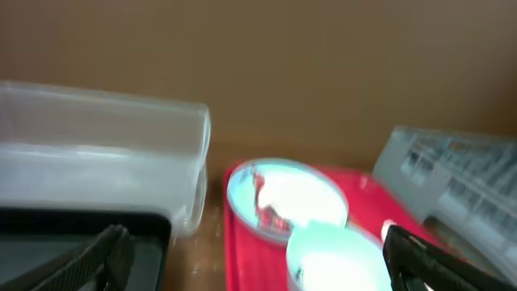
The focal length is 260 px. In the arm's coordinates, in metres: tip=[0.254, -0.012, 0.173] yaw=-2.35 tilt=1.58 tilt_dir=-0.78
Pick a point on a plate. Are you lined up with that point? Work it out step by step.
Plate: pixel (284, 198)
Going straight down, the gripper lands: below the picture
Offset right in the picture: about 0.075 m
Offset up in the picture: about 0.274 m
Picture right, in the arm's axes = (cos(yaw), sin(yaw)) = (cos(-2.35), sin(-2.35)) = (-0.703, -0.711)
Picture up, in the arm's axes = (-sin(yaw), cos(yaw)) = (0.711, -0.703)
Move = offset right * picture right + offset up * picture up = 0.075 * (-0.703, -0.711) + 0.274 * (0.711, -0.703) = (0.142, -0.246) m
New position = tip + move = (0.254, -0.012) + (0.142, -0.246) = (0.396, -0.258) m
Length of the move = sqrt(0.142^2 + (-0.246)^2) = 0.284 m
Lined up (within 0.02 m)? 0.284 >= 0.02, so no
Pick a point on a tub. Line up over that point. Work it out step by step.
Tub: pixel (105, 153)
Going straight down, the gripper lands: below the picture
Offset right in the picture: about -0.235 m
Offset up in the picture: about 0.326 m
Picture right, in the arm's axes = (cos(yaw), sin(yaw)) = (cos(-2.35), sin(-2.35)) = (-0.703, -0.711)
Picture up, in the arm's axes = (-sin(yaw), cos(yaw)) = (0.711, -0.703)
Move = offset right * picture right + offset up * picture up = -0.235 * (-0.703, -0.711) + 0.326 * (0.711, -0.703) = (0.397, -0.062) m
New position = tip + move = (0.254, -0.012) + (0.397, -0.062) = (0.651, -0.074) m
Length of the move = sqrt(0.397^2 + (-0.062)^2) = 0.402 m
Lined up to begin with (within 0.02 m)? 0.402 >= 0.02, so no
